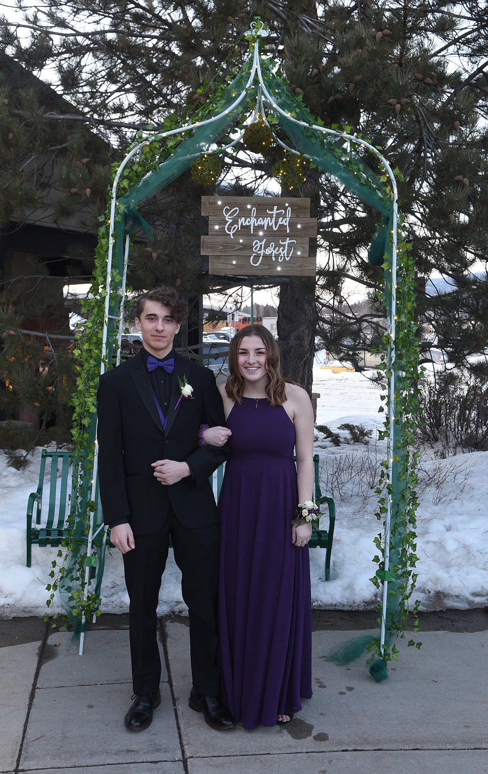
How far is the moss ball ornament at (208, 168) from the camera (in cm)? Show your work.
Edge pixels: (190, 169), (222, 169)
True span: about 20.9 cm
Span in the image = 222 - 190 = 32 px
Focal length: about 650 px
Depth = focal length * true span / span in the image = 650 * 20.9 / 32 = 424.5 cm
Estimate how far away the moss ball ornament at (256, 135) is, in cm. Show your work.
Edge pixels: (262, 120), (262, 153)
True span: about 22.2 cm
Span in the image = 153 - 120 = 33 px
Depth = focal length * true span / span in the image = 650 * 22.2 / 33 = 437.3 cm
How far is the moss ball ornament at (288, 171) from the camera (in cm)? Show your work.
Edge pixels: (288, 153), (288, 189)
True span: about 25.0 cm
Span in the image = 189 - 153 = 36 px
Depth = focal length * true span / span in the image = 650 * 25.0 / 36 = 451.4 cm
